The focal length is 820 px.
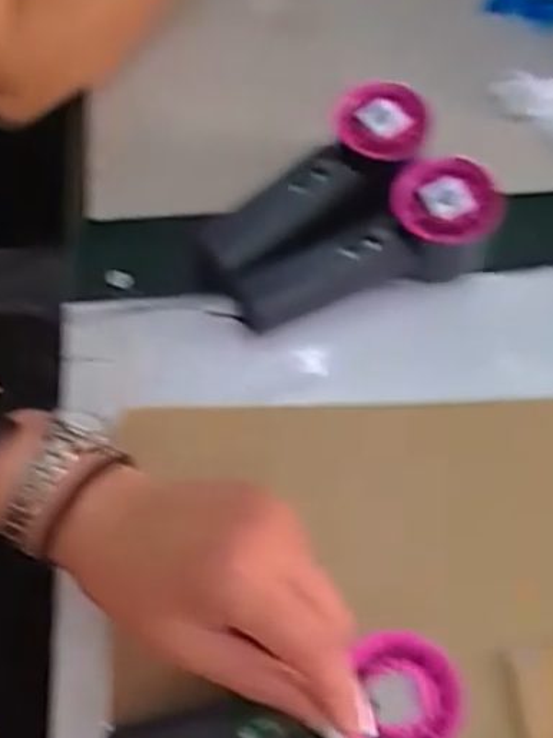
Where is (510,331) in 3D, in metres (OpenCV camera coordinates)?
(0.141, -0.022, 0.497)

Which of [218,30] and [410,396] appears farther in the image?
[218,30]

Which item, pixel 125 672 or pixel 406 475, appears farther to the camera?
pixel 406 475

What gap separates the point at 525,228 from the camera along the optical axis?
1.728 ft

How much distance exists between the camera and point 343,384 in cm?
48.2

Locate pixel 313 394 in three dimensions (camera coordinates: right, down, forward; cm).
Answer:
(2.1, 1.6, 47.9)

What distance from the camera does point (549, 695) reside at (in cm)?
40.7

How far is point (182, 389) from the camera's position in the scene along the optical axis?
48.0 centimetres

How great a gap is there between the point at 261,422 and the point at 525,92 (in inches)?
11.71

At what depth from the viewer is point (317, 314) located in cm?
48.6

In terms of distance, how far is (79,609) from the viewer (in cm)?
39.9

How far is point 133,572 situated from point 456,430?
227mm

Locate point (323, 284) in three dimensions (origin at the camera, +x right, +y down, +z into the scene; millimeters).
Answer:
(27, -48, 481)

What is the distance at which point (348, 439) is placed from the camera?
48.0 centimetres

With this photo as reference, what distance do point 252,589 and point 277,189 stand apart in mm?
274

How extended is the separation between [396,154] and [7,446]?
276mm

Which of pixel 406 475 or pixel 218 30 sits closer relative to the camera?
pixel 406 475

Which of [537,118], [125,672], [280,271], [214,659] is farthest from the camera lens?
[537,118]

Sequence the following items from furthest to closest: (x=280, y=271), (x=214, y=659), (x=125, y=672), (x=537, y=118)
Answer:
1. (x=537, y=118)
2. (x=280, y=271)
3. (x=125, y=672)
4. (x=214, y=659)

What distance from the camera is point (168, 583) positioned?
0.322m

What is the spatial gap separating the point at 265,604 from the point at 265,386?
7.46 inches

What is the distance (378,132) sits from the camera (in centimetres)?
49.7

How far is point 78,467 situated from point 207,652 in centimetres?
9.6
